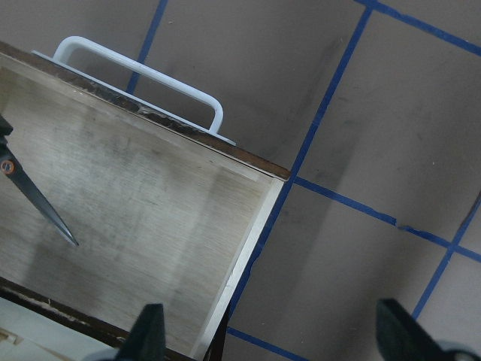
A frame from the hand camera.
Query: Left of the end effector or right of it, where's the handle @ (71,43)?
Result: Pretty sure it's left.
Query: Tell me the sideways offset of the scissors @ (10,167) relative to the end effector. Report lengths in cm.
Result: Around 18.4 cm to the left.
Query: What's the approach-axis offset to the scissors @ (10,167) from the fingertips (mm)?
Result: The scissors @ (10,167): 102 mm.
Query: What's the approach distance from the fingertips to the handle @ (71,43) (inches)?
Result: Still 6.9 in.
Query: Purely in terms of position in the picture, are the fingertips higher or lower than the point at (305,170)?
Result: The fingertips are lower in the picture.
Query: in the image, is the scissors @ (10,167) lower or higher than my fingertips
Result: The scissors @ (10,167) is higher in the image.
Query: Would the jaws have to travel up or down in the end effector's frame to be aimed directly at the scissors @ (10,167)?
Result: Shift up.
